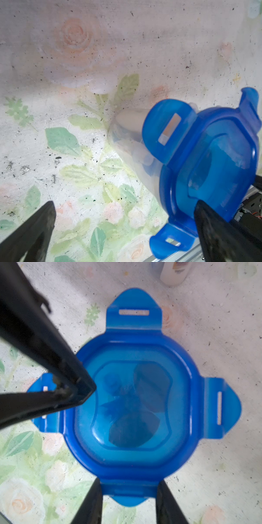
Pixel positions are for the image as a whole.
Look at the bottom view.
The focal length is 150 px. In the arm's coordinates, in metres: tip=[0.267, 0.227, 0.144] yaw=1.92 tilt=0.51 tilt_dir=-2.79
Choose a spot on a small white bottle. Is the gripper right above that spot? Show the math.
Small white bottle: pixel (174, 272)
Going straight down, the gripper lands at: (128, 479)
Offset right in the picture ≈ 0.068 m
Offset up in the picture ≈ 0.237 m
Picture right, in the arm's axes = (cos(yaw), sin(yaw)) = (cos(1.92), sin(1.92)) = (-0.342, 0.940)
Picture up, in the arm's axes = (-sin(yaw), cos(yaw)) = (-0.940, -0.342)
Move = offset right · picture right + offset up · picture up = 0.068 · (-0.342, 0.940) + 0.237 · (-0.940, -0.342) = (-0.246, -0.017) m
Target = tip + move = (0.267, 0.227) + (-0.246, -0.017) = (0.021, 0.210) m
Distance to move = √((-0.246)² + (-0.017)²) = 0.247 m
Lined up (within 0.02 m)? 0.247 ≥ 0.02, so no
